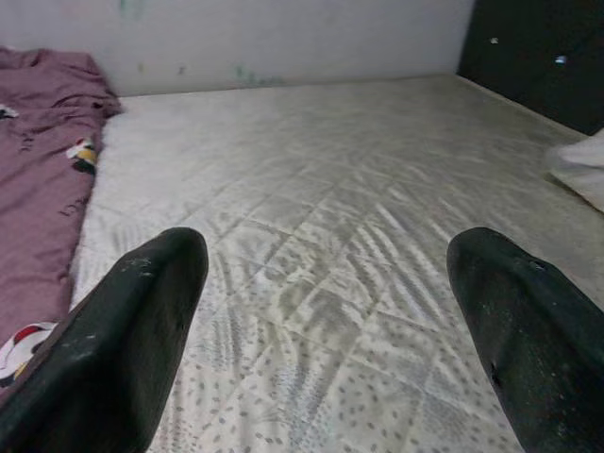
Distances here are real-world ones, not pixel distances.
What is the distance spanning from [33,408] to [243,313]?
487 millimetres

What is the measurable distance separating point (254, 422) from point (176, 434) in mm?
82

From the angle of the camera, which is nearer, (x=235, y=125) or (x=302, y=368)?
(x=302, y=368)

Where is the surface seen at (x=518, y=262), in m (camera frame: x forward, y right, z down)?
(0.076, 0.042, 0.007)

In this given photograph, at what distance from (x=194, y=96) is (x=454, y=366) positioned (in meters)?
1.049

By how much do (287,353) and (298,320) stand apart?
54 millimetres

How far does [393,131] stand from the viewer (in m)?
1.021

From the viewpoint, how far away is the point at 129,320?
63 mm

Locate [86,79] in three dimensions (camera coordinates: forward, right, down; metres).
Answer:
(1.025, -0.588, -0.393)

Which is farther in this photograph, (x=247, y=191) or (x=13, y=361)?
(x=247, y=191)

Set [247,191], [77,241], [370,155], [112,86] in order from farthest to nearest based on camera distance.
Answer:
[112,86] > [370,155] > [247,191] > [77,241]

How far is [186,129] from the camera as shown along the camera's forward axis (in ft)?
3.239

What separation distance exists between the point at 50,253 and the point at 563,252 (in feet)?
2.749

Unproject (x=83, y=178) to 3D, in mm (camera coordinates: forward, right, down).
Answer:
(761, -442, -94)

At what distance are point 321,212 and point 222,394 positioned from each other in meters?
0.376

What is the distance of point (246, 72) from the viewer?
49.14 inches

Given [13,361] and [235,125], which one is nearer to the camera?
[13,361]

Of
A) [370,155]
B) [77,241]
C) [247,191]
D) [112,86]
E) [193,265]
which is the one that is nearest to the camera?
[193,265]

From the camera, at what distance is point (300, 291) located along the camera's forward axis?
0.563 meters

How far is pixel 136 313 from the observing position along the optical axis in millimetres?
64

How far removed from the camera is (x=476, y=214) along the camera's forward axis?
2.403 feet

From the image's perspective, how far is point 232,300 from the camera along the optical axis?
0.544 meters

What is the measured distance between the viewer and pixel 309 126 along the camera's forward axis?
102.4cm
